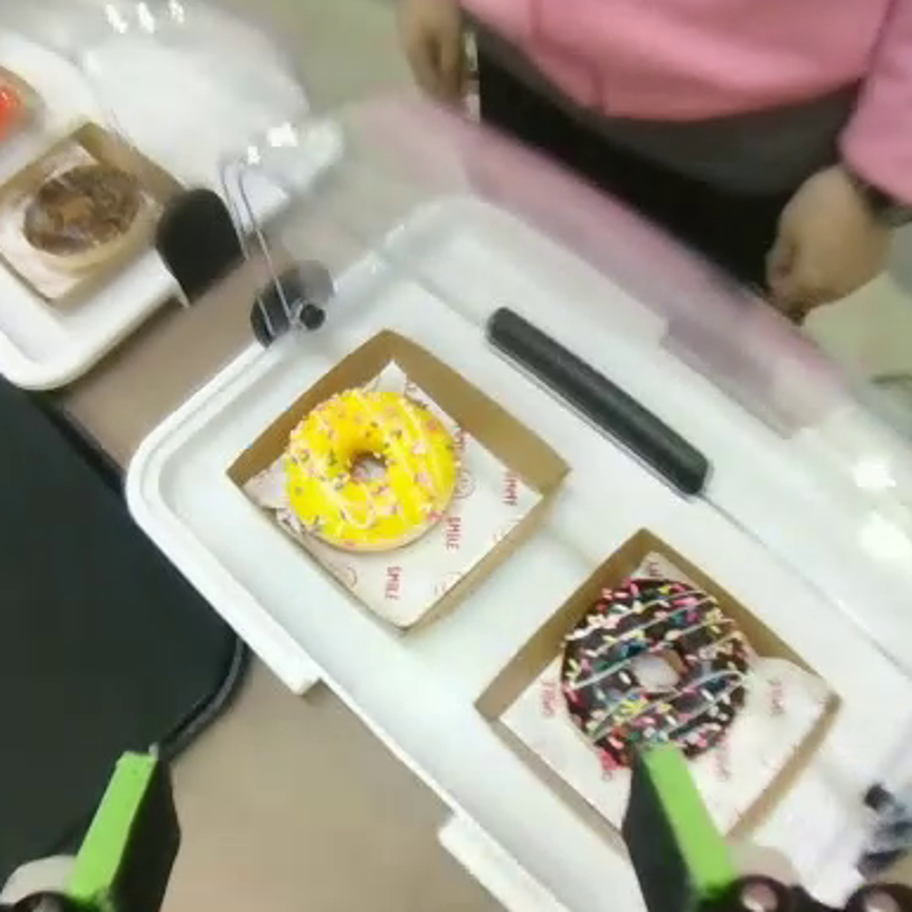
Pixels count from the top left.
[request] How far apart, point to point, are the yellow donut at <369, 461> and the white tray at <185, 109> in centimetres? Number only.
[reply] 21.9
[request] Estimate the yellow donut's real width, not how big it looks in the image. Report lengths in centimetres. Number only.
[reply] 9.0
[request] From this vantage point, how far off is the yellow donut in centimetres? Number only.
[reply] 47.4
